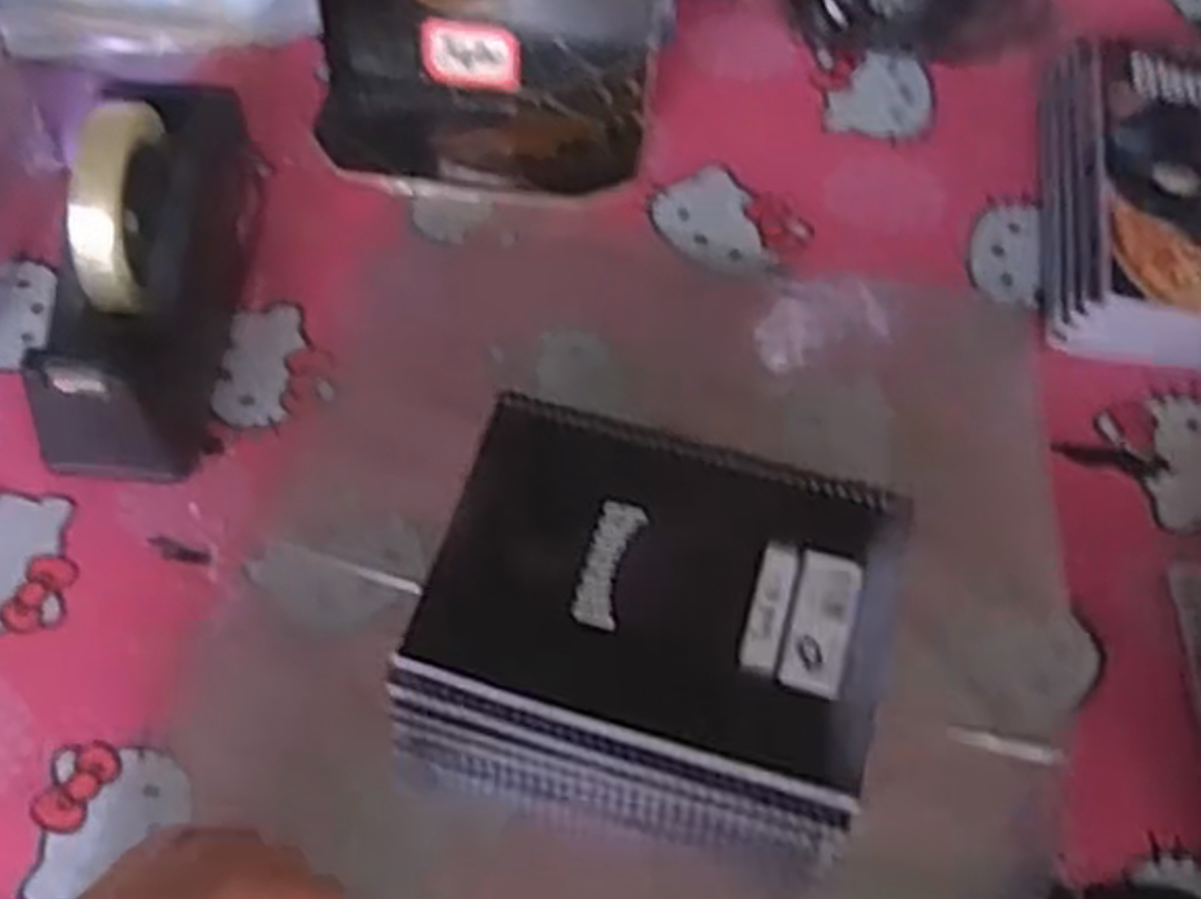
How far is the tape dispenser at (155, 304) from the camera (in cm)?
68.8
